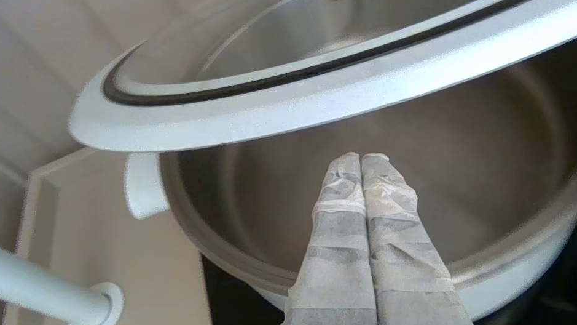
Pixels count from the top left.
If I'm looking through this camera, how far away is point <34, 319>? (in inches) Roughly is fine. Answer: About 15 in
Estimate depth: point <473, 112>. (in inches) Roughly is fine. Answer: About 14 in
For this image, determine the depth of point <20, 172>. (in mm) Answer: About 548 mm
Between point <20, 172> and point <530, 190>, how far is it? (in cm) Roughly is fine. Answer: About 59 cm
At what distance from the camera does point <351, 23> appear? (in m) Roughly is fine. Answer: About 0.43 m
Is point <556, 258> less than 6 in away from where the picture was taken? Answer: No
